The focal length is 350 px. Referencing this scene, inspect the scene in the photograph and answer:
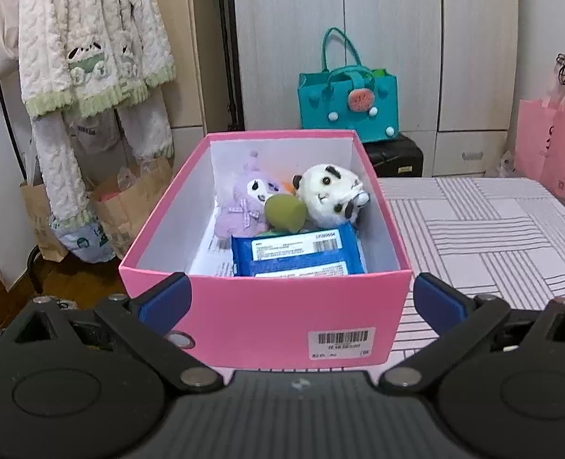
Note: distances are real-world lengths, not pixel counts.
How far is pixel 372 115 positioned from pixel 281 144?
60.9 centimetres

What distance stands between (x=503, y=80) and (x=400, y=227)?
106.5cm

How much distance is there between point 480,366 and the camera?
0.061 meters

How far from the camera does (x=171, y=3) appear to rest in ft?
3.244

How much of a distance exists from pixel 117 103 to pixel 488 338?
1000 millimetres

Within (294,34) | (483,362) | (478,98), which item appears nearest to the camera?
(483,362)

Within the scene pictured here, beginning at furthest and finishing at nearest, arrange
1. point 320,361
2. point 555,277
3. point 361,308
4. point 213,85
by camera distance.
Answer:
point 213,85
point 555,277
point 320,361
point 361,308

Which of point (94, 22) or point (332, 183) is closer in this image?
point (332, 183)

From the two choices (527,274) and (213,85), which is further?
(213,85)

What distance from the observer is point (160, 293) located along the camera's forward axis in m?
0.114

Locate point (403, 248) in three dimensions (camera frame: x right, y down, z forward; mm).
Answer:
(84, 14, 234)

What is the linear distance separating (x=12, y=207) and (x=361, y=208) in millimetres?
1444

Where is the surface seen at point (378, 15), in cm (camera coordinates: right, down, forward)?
(30.8, -68.6, 94.0)

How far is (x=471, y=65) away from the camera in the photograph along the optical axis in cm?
101.9

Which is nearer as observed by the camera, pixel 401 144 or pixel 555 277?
pixel 555 277

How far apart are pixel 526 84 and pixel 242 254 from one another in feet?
4.177

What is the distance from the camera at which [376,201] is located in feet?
1.054

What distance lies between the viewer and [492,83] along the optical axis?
1.051 m

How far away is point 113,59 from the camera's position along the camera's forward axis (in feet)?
2.666

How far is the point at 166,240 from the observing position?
0.320 metres

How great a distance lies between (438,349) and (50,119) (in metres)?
0.941

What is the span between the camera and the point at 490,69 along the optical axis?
3.351ft

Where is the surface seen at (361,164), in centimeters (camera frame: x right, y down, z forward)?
(9.1, -7.4, 39.0)
